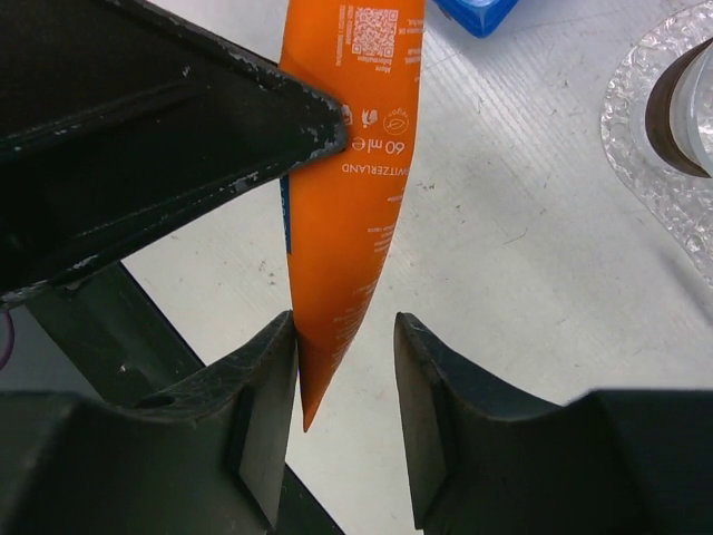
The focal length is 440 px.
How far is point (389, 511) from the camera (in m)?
0.397
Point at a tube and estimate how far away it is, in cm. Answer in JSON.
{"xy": [354, 49], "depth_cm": 9.8}
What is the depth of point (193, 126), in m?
0.090
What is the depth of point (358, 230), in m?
0.115
